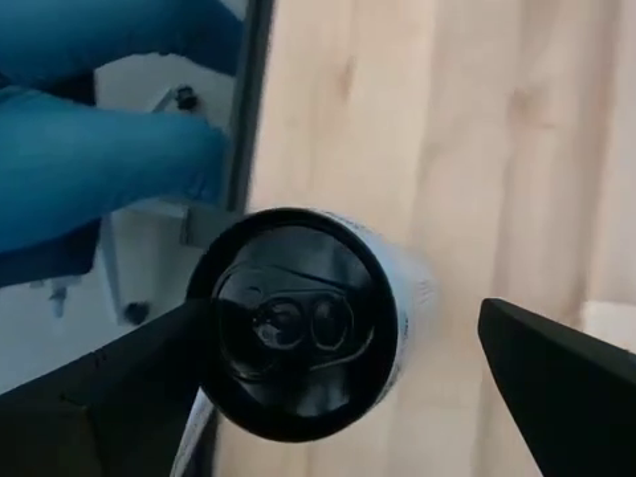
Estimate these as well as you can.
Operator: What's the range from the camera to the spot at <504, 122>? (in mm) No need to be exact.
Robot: 239 mm.
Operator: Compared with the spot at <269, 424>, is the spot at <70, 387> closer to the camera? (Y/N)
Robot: Y.
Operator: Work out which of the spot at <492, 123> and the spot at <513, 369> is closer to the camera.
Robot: The spot at <513, 369>.
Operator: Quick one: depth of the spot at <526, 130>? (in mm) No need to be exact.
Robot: 236 mm.
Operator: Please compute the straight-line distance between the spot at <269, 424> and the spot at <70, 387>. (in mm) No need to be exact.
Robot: 51 mm.
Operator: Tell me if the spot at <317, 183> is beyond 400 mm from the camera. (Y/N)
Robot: N.
